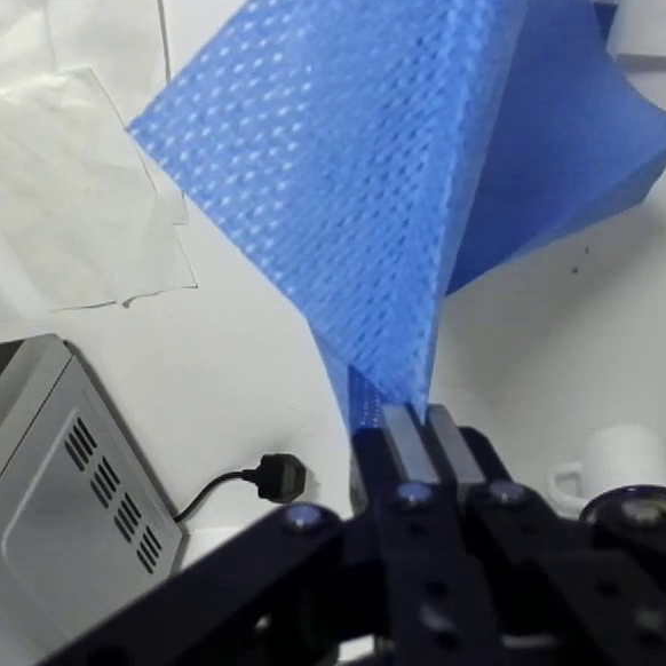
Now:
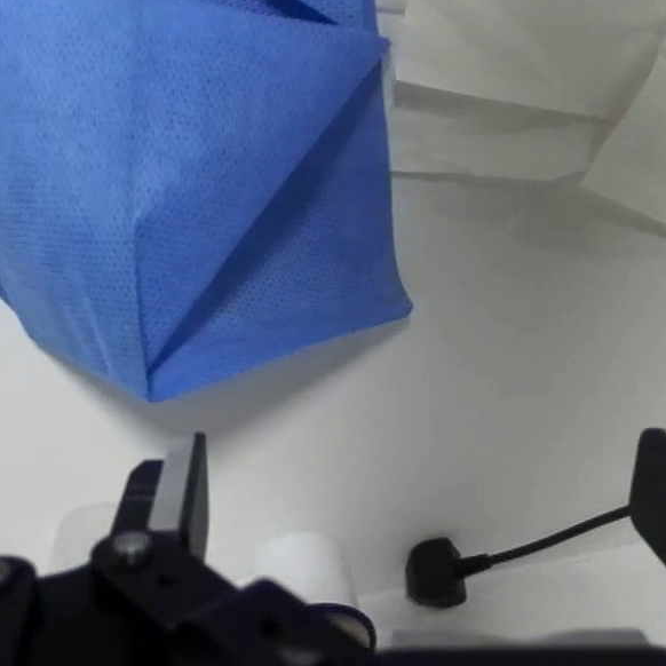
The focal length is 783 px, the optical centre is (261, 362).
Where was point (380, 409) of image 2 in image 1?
out of view
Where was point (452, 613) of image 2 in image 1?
out of view
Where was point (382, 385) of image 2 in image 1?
out of view
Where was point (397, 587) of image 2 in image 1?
out of view
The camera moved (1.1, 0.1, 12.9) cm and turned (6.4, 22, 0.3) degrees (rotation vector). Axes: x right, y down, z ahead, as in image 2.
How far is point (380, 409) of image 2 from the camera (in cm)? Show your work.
In image 1: out of view, so can't triangulate
Depth ≈ 54.6 cm
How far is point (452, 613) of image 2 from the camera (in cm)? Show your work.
In image 1: out of view, so can't triangulate
Depth ≈ 63.1 cm
